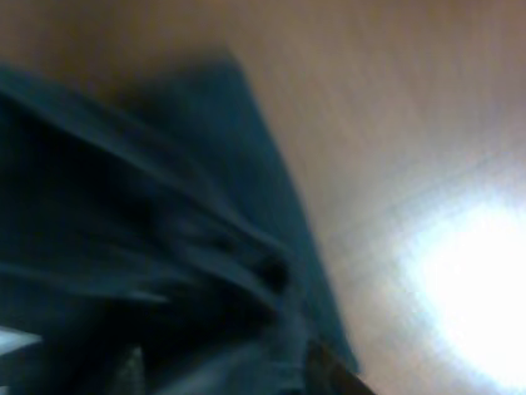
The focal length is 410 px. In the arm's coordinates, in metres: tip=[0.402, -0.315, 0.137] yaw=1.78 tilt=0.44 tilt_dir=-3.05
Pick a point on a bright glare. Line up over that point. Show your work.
Bright glare: at (524, 291)
Spot straight below the gripper: (211, 273)
Offset right in the picture ≈ 0.193 m
Offset up in the picture ≈ -0.011 m
Picture right, in the arm's axes = (cos(yaw), sin(yaw)) = (cos(1.78), sin(1.78)) = (-0.208, 0.978)
Picture up, in the arm's axes = (-sin(yaw), cos(yaw)) = (-0.978, -0.208)
Move = offset right × picture right + offset up × picture up = 0.193 × (-0.208, 0.978) + (-0.011) × (-0.978, -0.208) = (-0.029, 0.191) m
Target = tip + move = (0.402, -0.315) + (-0.029, 0.191) = (0.373, -0.124) m
Distance to move = √((-0.029)² + 0.191²) = 0.193 m
Lined up before moving (within 0.02 m)? 0.193 ≥ 0.02, so no
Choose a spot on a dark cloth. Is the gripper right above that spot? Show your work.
Dark cloth: at (102, 221)
Spot straight below the gripper: (211, 273)
Offset right in the picture ≈ -0.060 m
Offset up in the picture ≈ 0.029 m
Picture right, in the arm's axes = (cos(yaw), sin(yaw)) = (cos(1.78), sin(1.78)) = (-0.208, 0.978)
Picture up, in the arm's axes = (-sin(yaw), cos(yaw)) = (-0.978, -0.208)
Move = offset right × picture right + offset up × picture up = -0.060 × (-0.208, 0.978) + 0.029 × (-0.978, -0.208) = (-0.016, -0.065) m
Target = tip + move = (0.402, -0.315) + (-0.016, -0.065) = (0.386, -0.380) m
Distance to move = √((-0.016)² + (-0.065)²) = 0.067 m
Lined up (within 0.02 m)? 0.067 ≥ 0.02, so no
